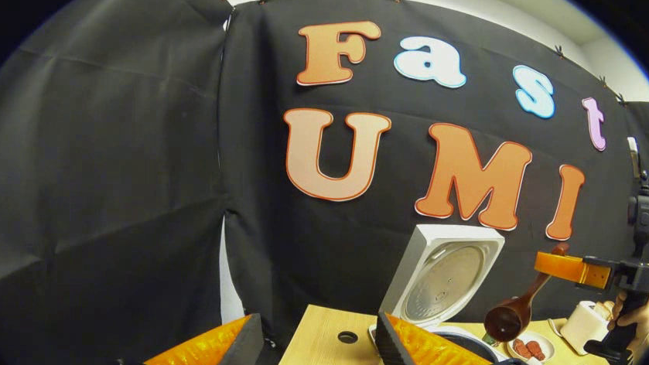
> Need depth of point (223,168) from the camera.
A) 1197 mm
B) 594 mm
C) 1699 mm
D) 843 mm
D
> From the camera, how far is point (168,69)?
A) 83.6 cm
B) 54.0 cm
B
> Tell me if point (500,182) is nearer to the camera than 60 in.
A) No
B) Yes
B
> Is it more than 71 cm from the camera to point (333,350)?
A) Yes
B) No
B
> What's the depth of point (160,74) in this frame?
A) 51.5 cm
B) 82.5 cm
A
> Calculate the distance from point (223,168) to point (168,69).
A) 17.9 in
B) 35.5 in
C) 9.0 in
A
